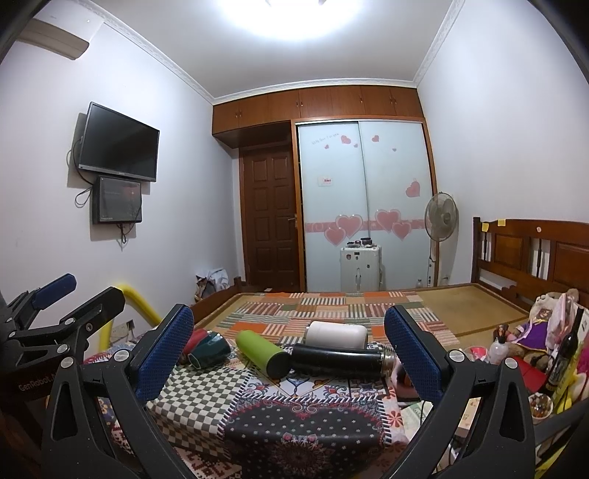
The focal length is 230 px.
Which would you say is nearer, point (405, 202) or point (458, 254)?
point (458, 254)

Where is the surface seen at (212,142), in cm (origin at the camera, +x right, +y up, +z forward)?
(-93.2, 127.2, 252.5)

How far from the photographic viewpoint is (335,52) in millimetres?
1569

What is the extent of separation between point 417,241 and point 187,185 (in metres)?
2.432

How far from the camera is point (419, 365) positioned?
0.071 m

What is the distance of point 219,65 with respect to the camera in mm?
1686

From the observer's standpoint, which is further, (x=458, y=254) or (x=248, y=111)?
(x=248, y=111)

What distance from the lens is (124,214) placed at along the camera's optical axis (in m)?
1.182

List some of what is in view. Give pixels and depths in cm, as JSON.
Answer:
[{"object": "patchwork cloth", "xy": [258, 391], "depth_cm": 36.8}]

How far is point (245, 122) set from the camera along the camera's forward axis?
238.5 cm

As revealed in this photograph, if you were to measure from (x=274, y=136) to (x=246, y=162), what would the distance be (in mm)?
594

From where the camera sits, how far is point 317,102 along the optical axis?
2196 millimetres

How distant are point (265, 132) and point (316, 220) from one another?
1.298m

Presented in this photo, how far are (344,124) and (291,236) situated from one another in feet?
5.169

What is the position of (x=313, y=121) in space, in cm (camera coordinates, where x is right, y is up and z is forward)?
(28.5, 135.3, 224.1)

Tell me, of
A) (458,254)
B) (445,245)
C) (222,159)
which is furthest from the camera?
(222,159)

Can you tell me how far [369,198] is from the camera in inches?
87.70

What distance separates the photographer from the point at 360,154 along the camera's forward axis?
7.231 feet
